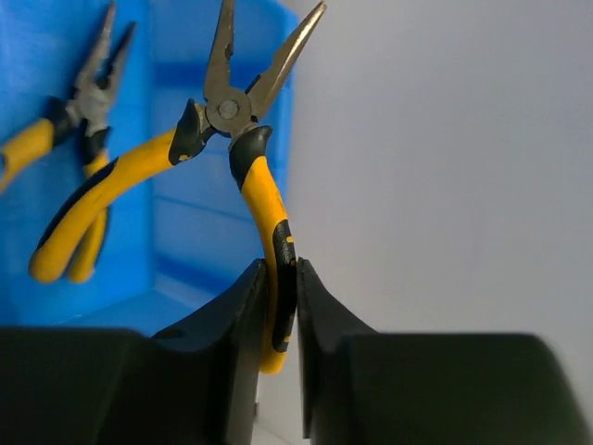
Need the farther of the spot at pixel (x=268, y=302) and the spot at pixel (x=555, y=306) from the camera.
The spot at pixel (x=555, y=306), it's more distant.
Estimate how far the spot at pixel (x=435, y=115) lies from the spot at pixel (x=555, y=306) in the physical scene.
Around 18.0cm.
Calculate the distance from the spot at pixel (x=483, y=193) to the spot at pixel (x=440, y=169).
The distance is about 3.9cm.
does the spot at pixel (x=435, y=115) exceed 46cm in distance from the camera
no
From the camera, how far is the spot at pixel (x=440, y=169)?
30.8cm or so.
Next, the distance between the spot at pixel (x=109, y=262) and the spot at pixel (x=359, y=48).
I'd say 27.0cm.
